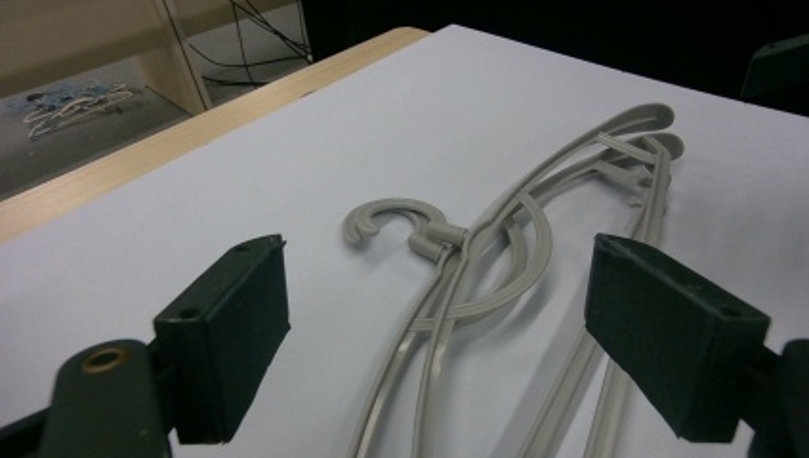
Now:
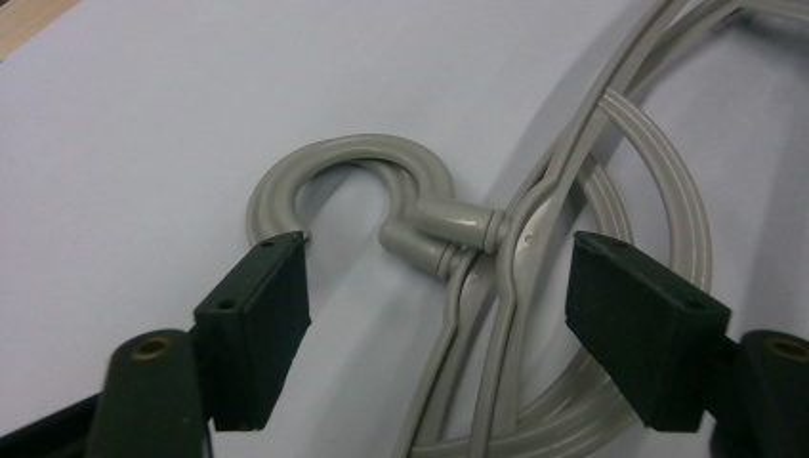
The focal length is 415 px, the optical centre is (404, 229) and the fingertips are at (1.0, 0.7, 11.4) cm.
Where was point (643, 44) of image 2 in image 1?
[543, 173]
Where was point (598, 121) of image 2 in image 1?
[515, 202]
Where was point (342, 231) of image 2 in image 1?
[388, 241]
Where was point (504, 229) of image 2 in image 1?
[466, 235]
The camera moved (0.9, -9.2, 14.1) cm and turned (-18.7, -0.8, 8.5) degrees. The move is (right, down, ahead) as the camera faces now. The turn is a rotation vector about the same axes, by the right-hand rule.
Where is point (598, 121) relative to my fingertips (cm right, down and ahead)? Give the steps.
In image 1: (515, 202)
Lens distortion: small
Without the rotation = (515, 202) rotated by (18.7, 0.8, -8.5) degrees = (515, 39)
Parallax in x = 515 - 598 = -83 px
Pixels from centre = 515 - 404 = 111 px
Depth = (focal length * move right - pixels from centre * move ahead) / parallax = (415 * 0.9 - 111 * 14.1) / (-83) = (373.5 - 1565.1) / (-83) = -1191.6 / (-83) = 14.4 cm
Right of the camera = (x - centre x) * depth / focal length = (598 - 404) * 14.4 / 415 = 6.7 cm
Down from the camera = (y - centre y) * depth / focal length = (121 - 229) * 14.4 / 415 = -3.7 cm
From the fingertips = (right, down, depth) - fingertips = (6.7, -3.7, 14.4) - (1.0, 0.7, 11.4) = (5.7, -4.4, 3.0) cm
If I closed now, would that point be between the fingertips? no
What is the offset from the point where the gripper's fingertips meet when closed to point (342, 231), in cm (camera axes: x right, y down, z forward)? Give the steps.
In image 1: (388, 241)
Lens distortion: small
Without the rotation = (388, 241) rotated by (18.7, 0.8, -8.5) degrees = (385, 104)
Parallax in y = 104 - 231 = -127 px
Pixels from centre = 104 - 229 = -125 px
Depth = (focal length * move down - pixels from centre * move ahead) / parallax = (415 * (-9.2) - (-125) * 14.1) / (-127) = (-3818 - (-1762.5)) / (-127) = -2055.5 / (-127) = 16.2 cm
Right of the camera = (x - centre x) * depth / focal length = (342 - 404) * 16.2 / 415 = -2.4 cm
Down from the camera = (y - centre y) * depth / focal length = (231 - 229) * 16.2 / 415 = 0.1 cm
From the fingertips = (right, down, depth) - fingertips = (-2.4, 0.1, 16.2) - (1.0, 0.7, 11.4) = (-3.4, -0.6, 4.8) cm
If I closed now, would that point be between the fingertips? no
